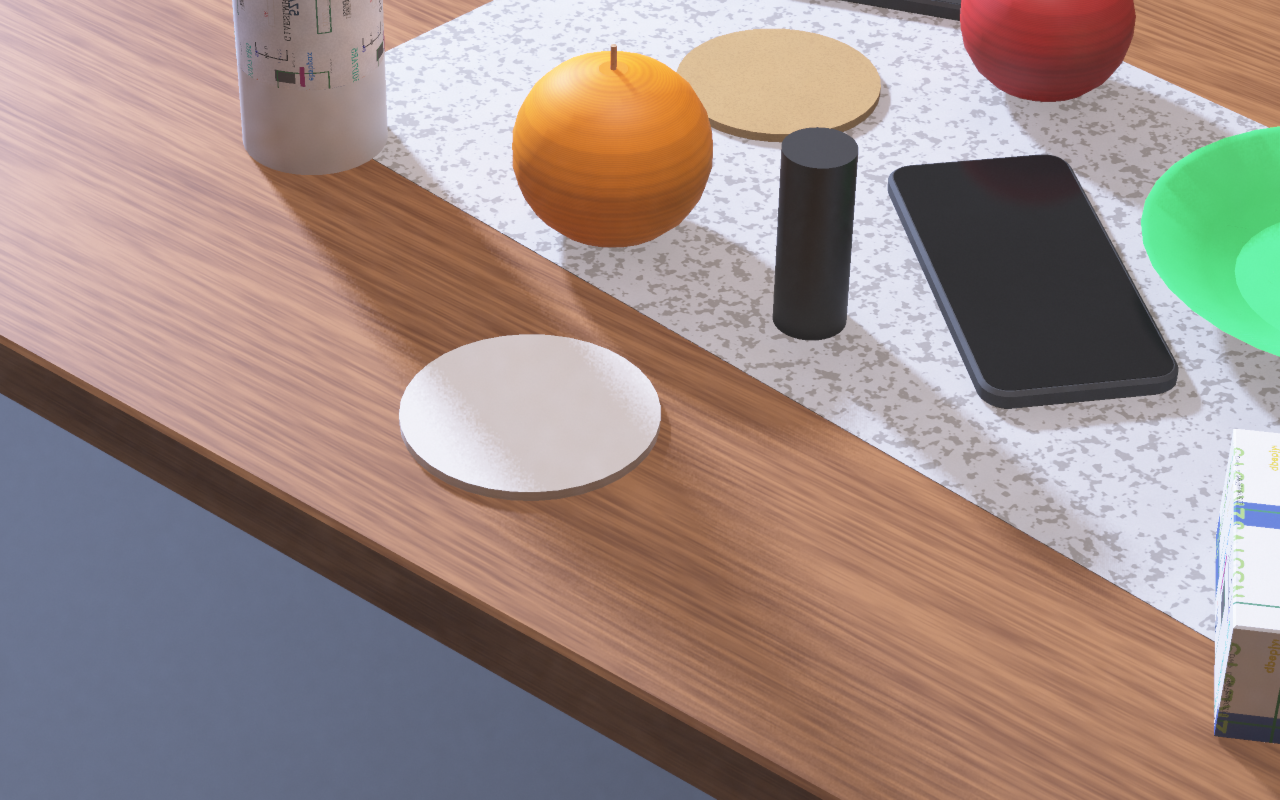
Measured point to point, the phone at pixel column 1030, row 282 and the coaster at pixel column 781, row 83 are 0.18 meters apart.
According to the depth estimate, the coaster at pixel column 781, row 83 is 1.29 meters from the camera.
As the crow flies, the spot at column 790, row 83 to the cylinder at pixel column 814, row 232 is 0.19 meters.
